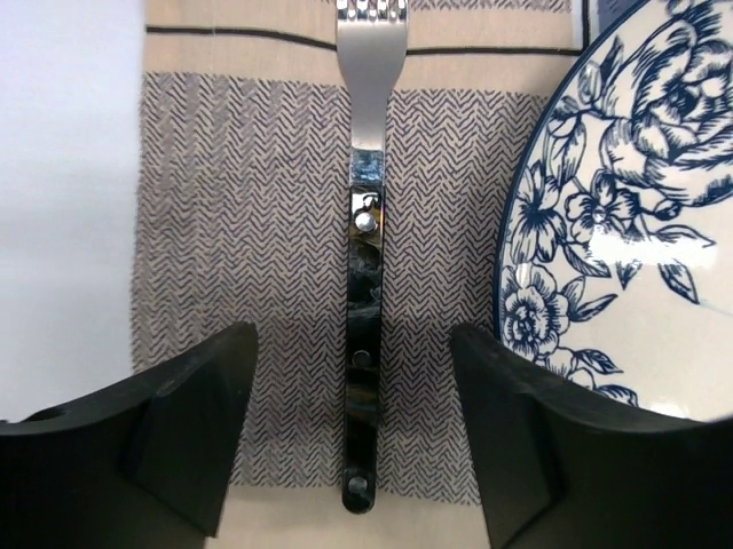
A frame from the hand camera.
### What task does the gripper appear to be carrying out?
Picking up or placing tableware.

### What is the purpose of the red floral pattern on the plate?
The floral pattern is blue, and appears decorative.

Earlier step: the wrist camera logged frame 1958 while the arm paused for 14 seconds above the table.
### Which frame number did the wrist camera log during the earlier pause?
Frame 1958.

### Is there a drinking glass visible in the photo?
No, there is not.

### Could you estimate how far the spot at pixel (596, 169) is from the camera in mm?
145 mm

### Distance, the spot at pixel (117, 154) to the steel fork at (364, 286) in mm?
96 mm

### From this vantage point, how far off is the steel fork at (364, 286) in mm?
148 mm

